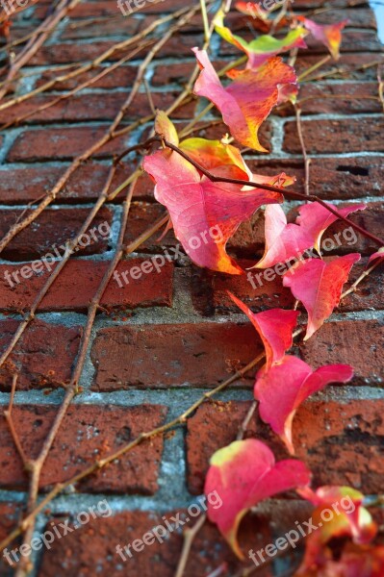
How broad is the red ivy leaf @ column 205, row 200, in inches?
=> 5.4 inches.
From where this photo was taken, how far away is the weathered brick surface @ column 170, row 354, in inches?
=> 39.2 inches.
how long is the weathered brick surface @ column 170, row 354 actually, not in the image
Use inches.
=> 7.5 inches.
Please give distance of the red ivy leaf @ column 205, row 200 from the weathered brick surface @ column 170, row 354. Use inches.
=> 7.2 inches.
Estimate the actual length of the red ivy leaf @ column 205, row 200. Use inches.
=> 8.0 inches.
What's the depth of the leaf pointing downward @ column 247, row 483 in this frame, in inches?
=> 33.7 inches.
